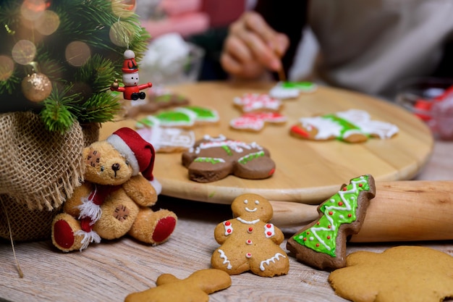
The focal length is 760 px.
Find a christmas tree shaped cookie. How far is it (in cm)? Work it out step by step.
Pixel: (333, 226)
Edge pixels: (305, 263), (371, 176)
Size in pixels = sqrt((371 - 305)^2 + (263 - 176)^2) = 109 px
Actual size ≈ 10.2 cm
Distance from the camera = focal length * actual size / size in pixels = 760 * 10.2 / 109 = 71.1 cm
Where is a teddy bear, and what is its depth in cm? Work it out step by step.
Pixel: (113, 197)
Edge pixels: (79, 249), (150, 143)
Size in pixels = sqrt((150 - 79)^2 + (249 - 143)^2) = 128 px
Actual size ≈ 12.0 cm
Distance from the camera = focal length * actual size / size in pixels = 760 * 12.0 / 128 = 71.2 cm
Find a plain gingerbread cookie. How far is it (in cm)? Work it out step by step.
Pixel: (250, 240)
Edge pixels: (242, 194), (257, 274)
Size in pixels = sqrt((257 - 242)^2 + (274 - 194)^2) = 81 px
Actual size ≈ 7.5 cm
Distance from the camera = focal length * actual size / size in pixels = 760 * 7.5 / 81 = 70.4 cm
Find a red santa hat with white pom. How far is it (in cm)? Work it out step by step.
Pixel: (134, 151)
Edge pixels: (117, 129), (159, 190)
Size in pixels = sqrt((159 - 117)^2 + (190 - 129)^2) = 74 px
Actual size ≈ 6.7 cm
Distance from the camera = focal length * actual size / size in pixels = 760 * 6.7 / 74 = 68.8 cm
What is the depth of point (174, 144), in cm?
91.0
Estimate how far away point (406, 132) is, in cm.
101.1
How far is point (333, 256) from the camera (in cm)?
69.3
